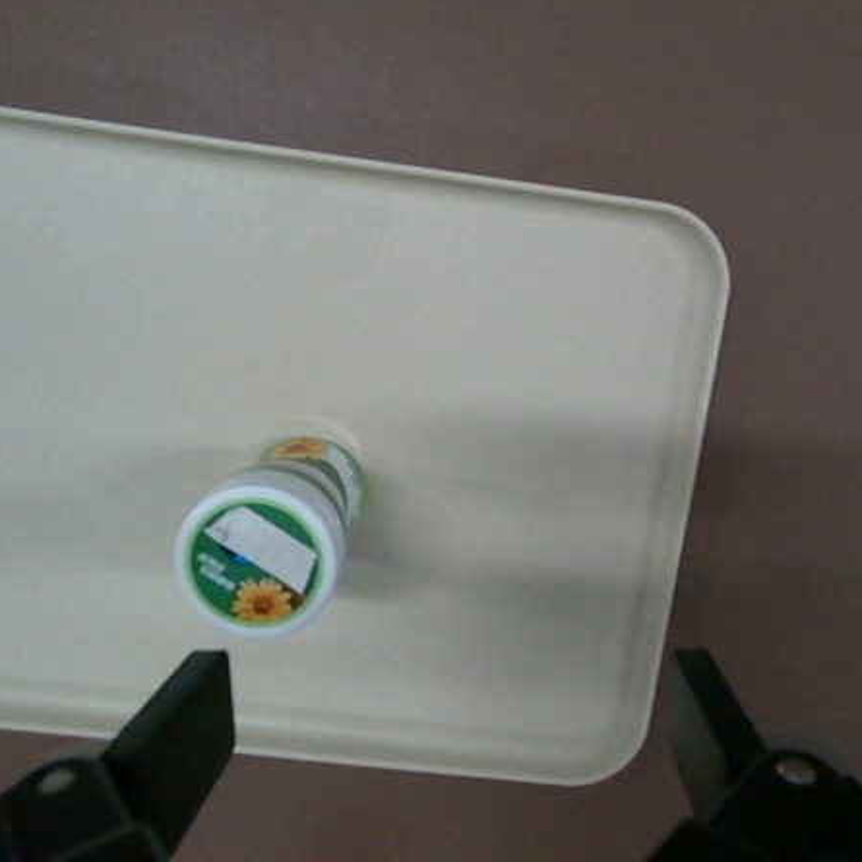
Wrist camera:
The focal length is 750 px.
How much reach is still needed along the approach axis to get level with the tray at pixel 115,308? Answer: About 0.172 m along the axis.
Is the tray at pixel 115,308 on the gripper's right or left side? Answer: left
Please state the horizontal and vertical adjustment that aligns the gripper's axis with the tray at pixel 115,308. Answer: It's 0.156 m to the left and 0.070 m up.
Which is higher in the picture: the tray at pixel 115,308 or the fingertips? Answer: The tray at pixel 115,308 is higher in the picture.
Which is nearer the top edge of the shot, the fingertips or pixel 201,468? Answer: Pixel 201,468 is closer to the top edge than the fingertips.
